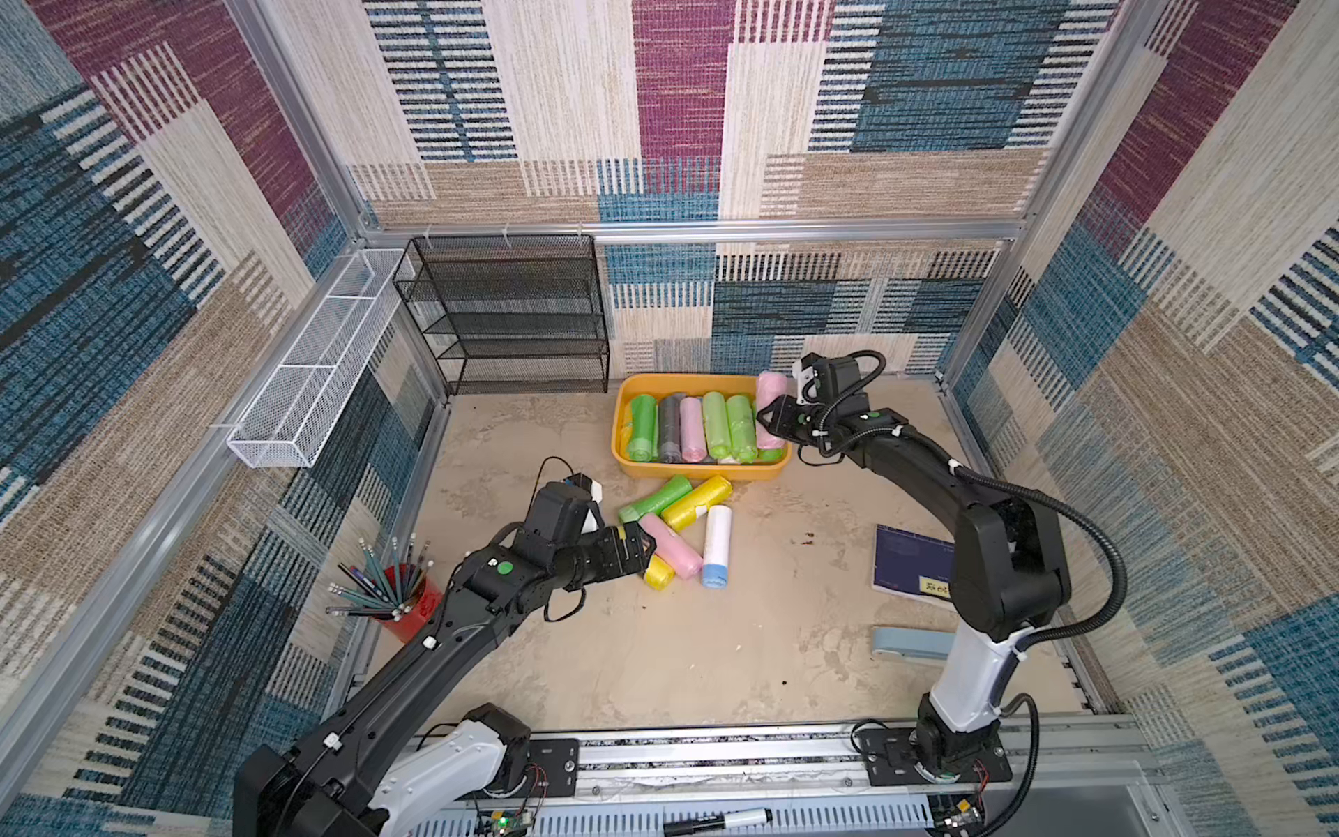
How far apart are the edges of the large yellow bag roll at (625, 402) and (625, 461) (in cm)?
14.5
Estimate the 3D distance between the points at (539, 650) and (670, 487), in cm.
36.1
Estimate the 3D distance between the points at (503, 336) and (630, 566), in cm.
69.8
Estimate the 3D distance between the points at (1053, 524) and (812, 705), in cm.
46.6
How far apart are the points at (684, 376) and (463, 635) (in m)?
0.858
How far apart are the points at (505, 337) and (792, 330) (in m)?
0.636
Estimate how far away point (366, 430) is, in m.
0.973
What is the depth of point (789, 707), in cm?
80.4
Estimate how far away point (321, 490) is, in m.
0.845
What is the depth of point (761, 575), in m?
0.921
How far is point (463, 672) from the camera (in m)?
0.486
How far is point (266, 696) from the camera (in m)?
0.732
